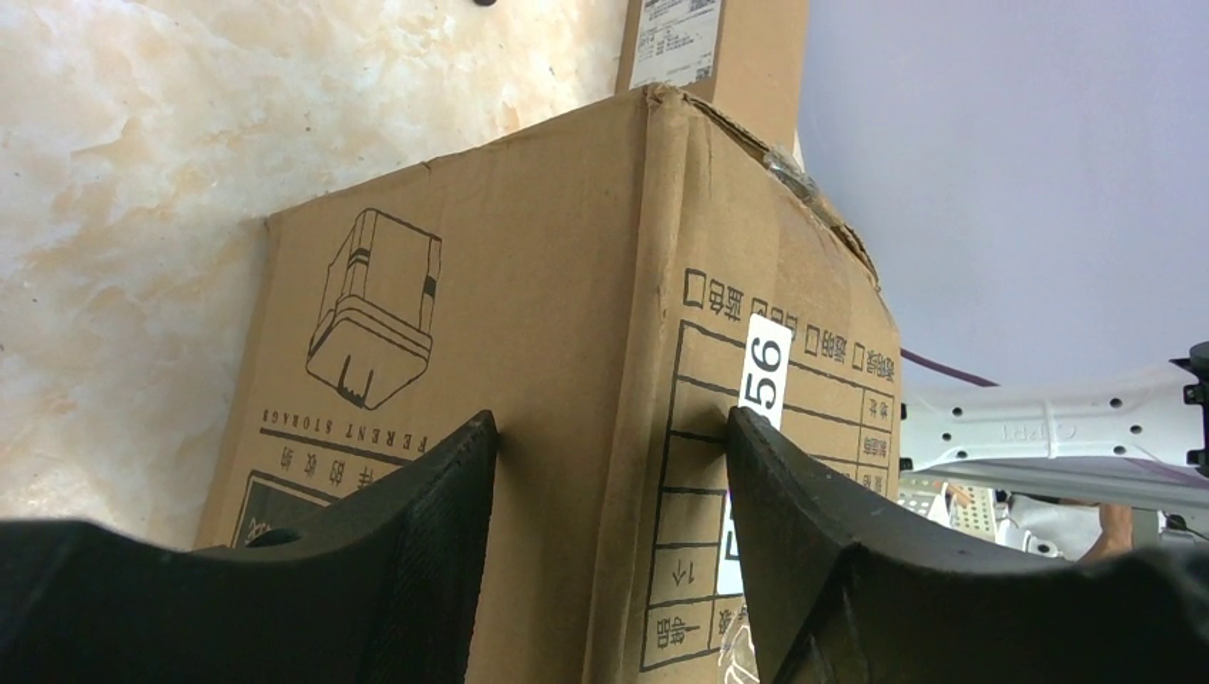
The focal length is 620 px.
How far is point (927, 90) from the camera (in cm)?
66.7
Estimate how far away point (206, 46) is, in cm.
27.5
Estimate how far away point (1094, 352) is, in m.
0.682
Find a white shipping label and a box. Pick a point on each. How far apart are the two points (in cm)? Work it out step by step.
White shipping label: pixel (690, 46), depth ~ 43.5 cm
Box: pixel (535, 278), depth ~ 14.9 cm
Offset in the image plane ~ 20.8 cm
Depth offset = 43.5 - 14.9 = 28.6 cm
Total distance = sqrt(offset in the image plane**2 + depth offset**2) = sqrt(20.8**2 + 28.6**2) = 35.4 cm
